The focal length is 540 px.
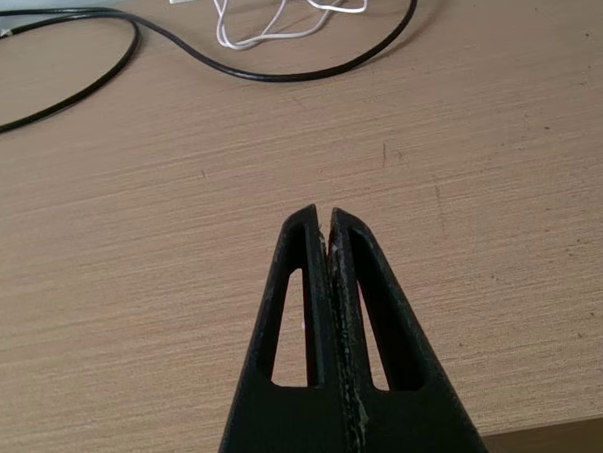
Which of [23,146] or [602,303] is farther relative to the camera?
[23,146]

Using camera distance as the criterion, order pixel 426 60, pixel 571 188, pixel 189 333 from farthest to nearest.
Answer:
1. pixel 426 60
2. pixel 571 188
3. pixel 189 333

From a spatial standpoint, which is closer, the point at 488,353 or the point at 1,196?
the point at 488,353

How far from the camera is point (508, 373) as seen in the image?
0.673 feet

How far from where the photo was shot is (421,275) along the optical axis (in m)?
0.25

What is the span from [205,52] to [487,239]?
0.30 metres

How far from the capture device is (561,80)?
0.36 m

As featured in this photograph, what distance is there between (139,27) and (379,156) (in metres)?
0.31

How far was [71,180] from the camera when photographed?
0.35 meters

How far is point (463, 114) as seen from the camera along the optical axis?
13.50 inches

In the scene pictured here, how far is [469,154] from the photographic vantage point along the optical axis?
31.2 centimetres

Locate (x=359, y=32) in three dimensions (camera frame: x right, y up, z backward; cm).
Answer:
(4.5, 15.4, -44.0)

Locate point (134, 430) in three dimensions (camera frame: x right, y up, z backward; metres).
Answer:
(-0.068, -0.083, -0.212)

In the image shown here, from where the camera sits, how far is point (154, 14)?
0.53 meters

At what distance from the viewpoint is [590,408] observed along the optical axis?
0.19 metres

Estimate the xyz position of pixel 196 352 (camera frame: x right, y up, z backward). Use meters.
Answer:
(-0.047, -0.056, -0.235)

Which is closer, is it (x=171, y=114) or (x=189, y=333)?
(x=189, y=333)

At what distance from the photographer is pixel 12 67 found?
48.8 centimetres

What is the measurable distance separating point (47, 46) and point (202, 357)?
415 millimetres

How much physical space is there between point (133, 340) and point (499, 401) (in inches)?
6.23

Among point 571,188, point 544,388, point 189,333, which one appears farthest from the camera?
point 571,188

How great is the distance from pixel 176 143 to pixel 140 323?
0.15 m

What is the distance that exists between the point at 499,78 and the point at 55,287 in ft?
1.00
